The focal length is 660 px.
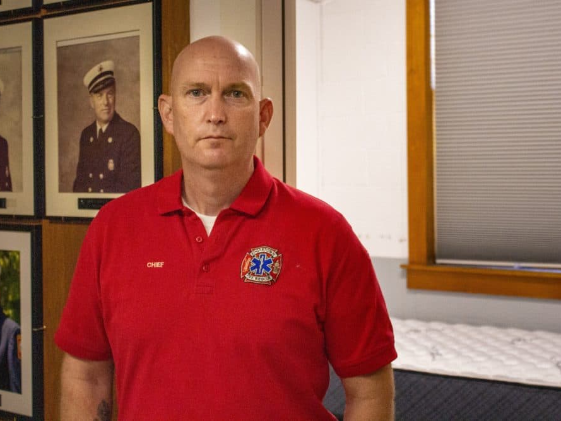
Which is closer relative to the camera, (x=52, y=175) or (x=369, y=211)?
(x=52, y=175)

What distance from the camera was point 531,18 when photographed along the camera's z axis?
3.71 meters

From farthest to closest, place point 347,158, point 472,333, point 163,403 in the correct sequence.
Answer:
point 347,158
point 472,333
point 163,403

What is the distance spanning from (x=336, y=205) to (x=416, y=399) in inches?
68.4

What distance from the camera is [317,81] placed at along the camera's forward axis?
425cm

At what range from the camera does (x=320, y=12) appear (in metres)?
4.20

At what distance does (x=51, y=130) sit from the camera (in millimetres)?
2057

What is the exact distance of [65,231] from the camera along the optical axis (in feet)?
6.67

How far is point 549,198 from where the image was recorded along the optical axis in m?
3.72

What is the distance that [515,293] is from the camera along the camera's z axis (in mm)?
3689

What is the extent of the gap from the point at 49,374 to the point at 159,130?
34.4 inches

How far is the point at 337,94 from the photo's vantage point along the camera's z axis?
4.18 metres

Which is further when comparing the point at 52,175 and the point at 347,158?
the point at 347,158

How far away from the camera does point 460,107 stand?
394 cm

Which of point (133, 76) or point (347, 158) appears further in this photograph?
point (347, 158)

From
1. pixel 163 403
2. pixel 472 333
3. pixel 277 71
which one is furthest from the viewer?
pixel 472 333

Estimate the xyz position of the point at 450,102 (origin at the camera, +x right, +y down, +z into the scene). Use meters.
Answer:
(1.02, -0.65, 3.96)

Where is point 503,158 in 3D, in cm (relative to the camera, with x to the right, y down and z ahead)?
(130, -31, 383)

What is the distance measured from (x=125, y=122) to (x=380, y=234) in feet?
8.01

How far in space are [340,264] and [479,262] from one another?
2875 millimetres

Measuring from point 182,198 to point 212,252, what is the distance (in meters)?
0.19

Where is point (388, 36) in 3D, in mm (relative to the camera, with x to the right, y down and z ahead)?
(656, -1059, 4001)

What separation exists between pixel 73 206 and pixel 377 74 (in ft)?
8.24
